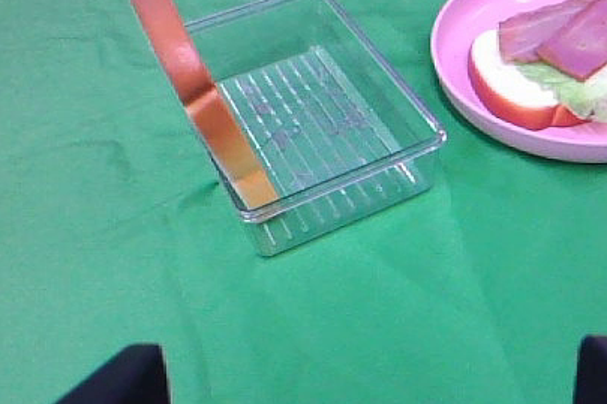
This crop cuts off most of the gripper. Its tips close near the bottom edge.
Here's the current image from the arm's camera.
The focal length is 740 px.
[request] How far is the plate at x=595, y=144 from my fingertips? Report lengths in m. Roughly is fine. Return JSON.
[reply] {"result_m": 0.37}
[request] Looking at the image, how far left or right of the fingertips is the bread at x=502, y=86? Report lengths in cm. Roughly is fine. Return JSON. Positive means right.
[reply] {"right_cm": 10}
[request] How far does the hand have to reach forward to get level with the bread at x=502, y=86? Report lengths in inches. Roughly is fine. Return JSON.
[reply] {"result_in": 15}
